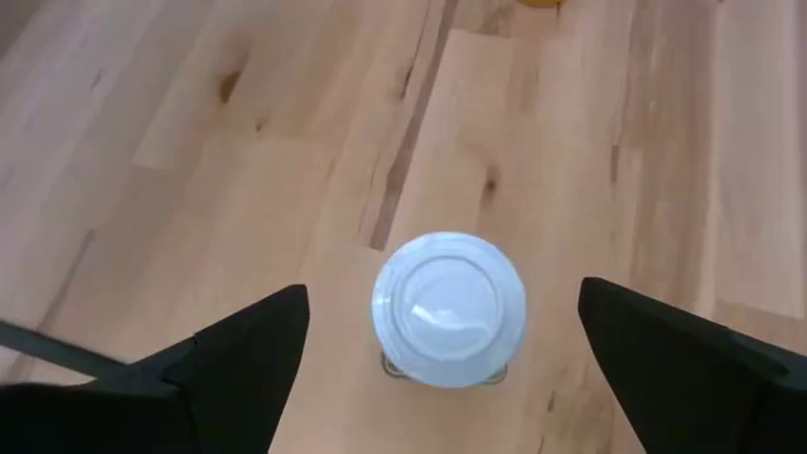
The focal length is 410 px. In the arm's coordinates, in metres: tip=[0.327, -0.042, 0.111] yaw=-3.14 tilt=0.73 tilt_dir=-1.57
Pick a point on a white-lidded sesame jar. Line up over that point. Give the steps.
White-lidded sesame jar: at (449, 307)
Spot straight below the gripper: (442, 308)
Offset right in the picture: about 0.002 m
Offset up in the picture: about 0.000 m
Picture right, in the arm's axes = (cos(yaw), sin(yaw)) = (cos(-3.14), sin(-3.14)) = (-1.000, -0.002)
Picture up, in the arm's axes = (-sin(yaw), cos(yaw)) = (0.002, -1.000)
Move = offset right * picture right + offset up * picture up = 0.002 * (-1.000, -0.002) + 0.000 * (0.002, -1.000) = (-0.002, 0.000) m
Target = tip + move = (0.327, -0.042) + (-0.002, 0.000) = (0.325, -0.042) m
Length of the move = sqrt((-0.002)^2 + 0.000^2) = 0.002 m
Already lined up (within 0.02 m)? 0.002 < 0.02, so yes
